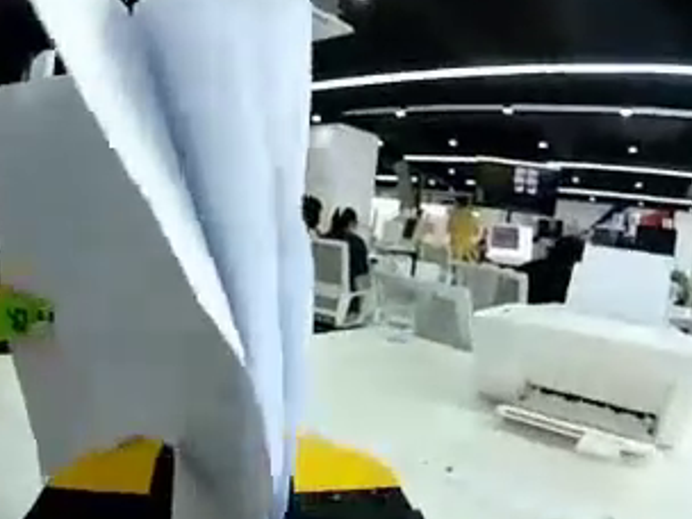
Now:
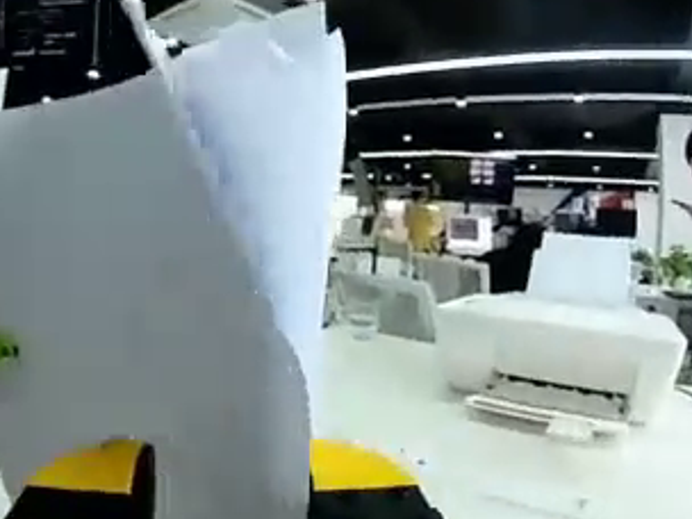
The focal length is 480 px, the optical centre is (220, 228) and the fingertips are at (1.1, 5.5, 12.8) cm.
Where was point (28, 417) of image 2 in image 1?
[64, 390]
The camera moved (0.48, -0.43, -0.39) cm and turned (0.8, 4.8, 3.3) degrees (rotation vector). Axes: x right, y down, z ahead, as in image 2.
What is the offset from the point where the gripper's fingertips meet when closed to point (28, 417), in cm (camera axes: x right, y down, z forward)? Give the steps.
Same point in image 1: (64, 390)
Lens distortion: too large to triangulate
Estimated depth ≈ 18.6 cm
Right of the camera ≈ -8.4 cm
Down from the camera ≈ 8.3 cm
From the fingertips = (right, down, depth) - fingertips = (-8.4, 8.3, 18.6) - (1.1, 5.5, 12.8) = (-9.5, 2.8, 5.8) cm
Between the fingers? no
